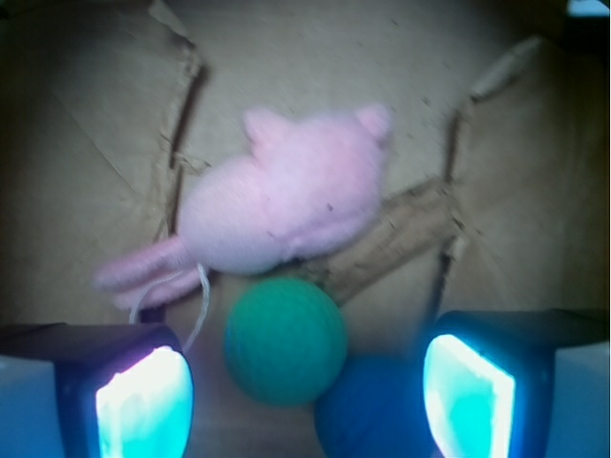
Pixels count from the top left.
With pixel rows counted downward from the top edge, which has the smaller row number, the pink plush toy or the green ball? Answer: the pink plush toy
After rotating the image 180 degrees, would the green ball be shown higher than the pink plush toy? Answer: yes
